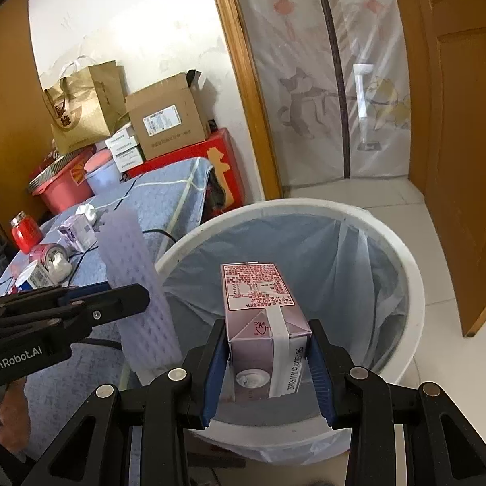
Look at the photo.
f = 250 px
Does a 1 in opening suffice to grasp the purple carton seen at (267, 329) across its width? no
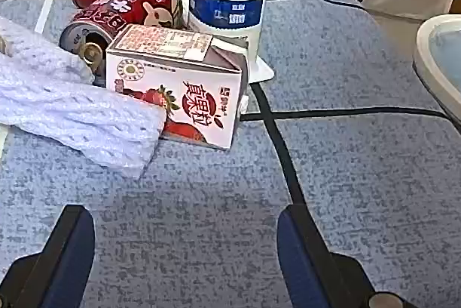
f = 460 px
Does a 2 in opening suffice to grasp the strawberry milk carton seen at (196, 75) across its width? no
